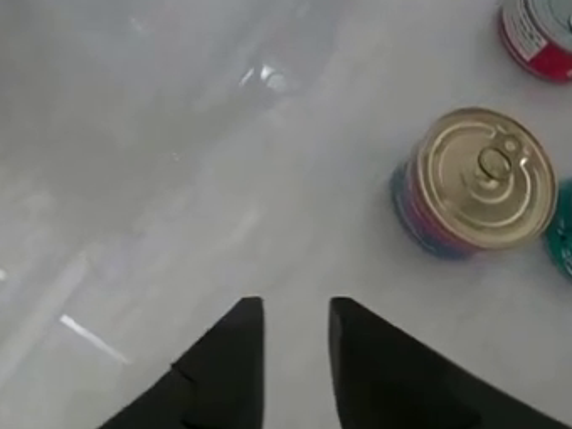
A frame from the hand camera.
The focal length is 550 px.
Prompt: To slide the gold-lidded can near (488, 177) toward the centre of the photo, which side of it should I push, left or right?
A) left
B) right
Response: B

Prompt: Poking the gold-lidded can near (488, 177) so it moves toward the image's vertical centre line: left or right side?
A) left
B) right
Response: B

